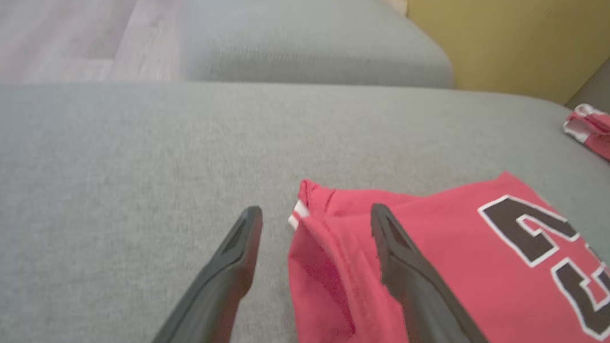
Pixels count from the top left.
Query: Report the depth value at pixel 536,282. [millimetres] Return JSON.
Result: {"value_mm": 132}
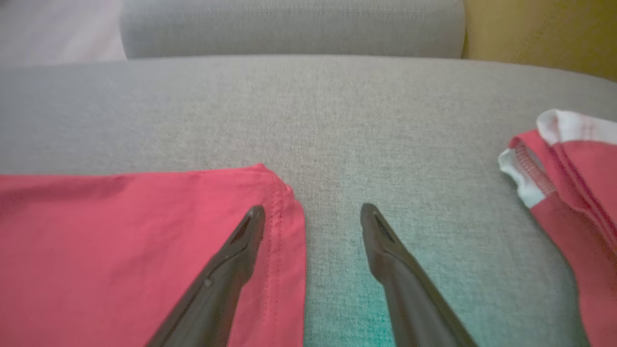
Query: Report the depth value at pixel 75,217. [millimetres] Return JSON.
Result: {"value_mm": 123}
